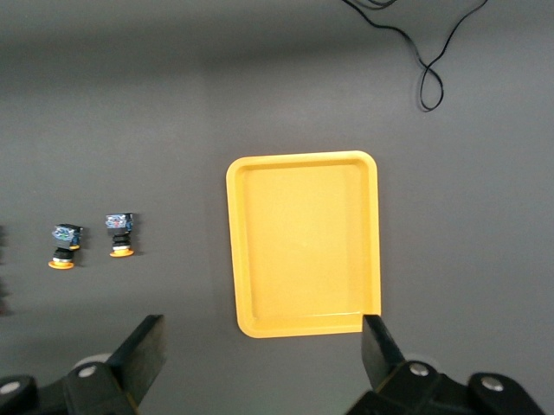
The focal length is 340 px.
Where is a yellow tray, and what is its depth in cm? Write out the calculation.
Position in the image: (305, 215)
Opposite edges: (300, 154), (310, 334)
Size in pixels = sqrt((310 - 300)^2 + (334 - 154)^2) = 180 px
Actual size: about 33.4 cm
Depth = focal length * actual size / size in pixels = 340 * 33.4 / 180 = 63.1 cm
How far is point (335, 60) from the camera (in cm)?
59.2
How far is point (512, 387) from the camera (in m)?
0.09
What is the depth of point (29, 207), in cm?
62.9
